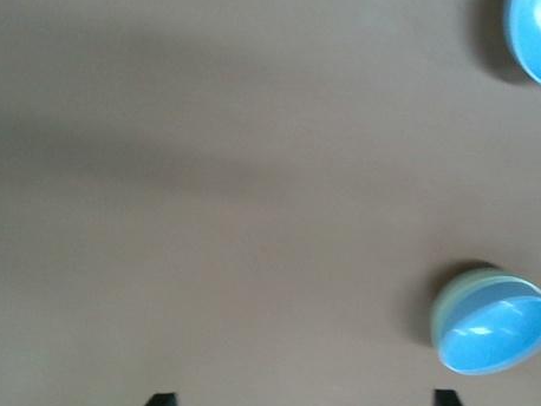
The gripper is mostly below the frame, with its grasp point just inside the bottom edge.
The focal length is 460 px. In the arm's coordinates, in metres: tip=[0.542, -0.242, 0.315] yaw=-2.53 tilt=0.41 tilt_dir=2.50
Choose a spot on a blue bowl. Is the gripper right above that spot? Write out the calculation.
Blue bowl: at (499, 336)
Where the gripper would land: (281, 144)
Offset right in the image: about 0.238 m
Offset up in the image: about -0.233 m
Image right, in the arm's axes = (cos(yaw), sin(yaw)) = (cos(-2.53), sin(-2.53)) = (-0.819, -0.574)
Image up, in the arm's axes = (-sin(yaw), cos(yaw)) = (0.574, -0.819)
Move = offset right * image right + offset up * image up = 0.238 * (-0.819, -0.574) + (-0.233) * (0.574, -0.819) = (-0.329, 0.054) m
Goal = tip + move = (0.542, -0.242) + (-0.329, 0.054) = (0.213, -0.188) m
Length of the move = sqrt((-0.329)^2 + 0.054^2) = 0.333 m
Lined up (within 0.02 m)? 0.333 >= 0.02, so no
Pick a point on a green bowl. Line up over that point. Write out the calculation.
Green bowl: at (456, 300)
Where the gripper would land: (281, 144)
Offset right in the image: about 0.174 m
Offset up in the image: about -0.166 m
Image right, in the arm's axes = (cos(yaw), sin(yaw)) = (cos(-2.53), sin(-2.53)) = (-0.819, -0.574)
Image up, in the arm's axes = (-sin(yaw), cos(yaw)) = (0.574, -0.819)
Move = offset right * image right + offset up * image up = 0.174 * (-0.819, -0.574) + (-0.166) * (0.574, -0.819) = (-0.238, 0.036) m
Goal = tip + move = (0.542, -0.242) + (-0.238, 0.036) = (0.304, -0.206) m
Length of the move = sqrt((-0.238)^2 + 0.036^2) = 0.241 m
Lined up already (within 0.02 m)? 0.241 >= 0.02, so no
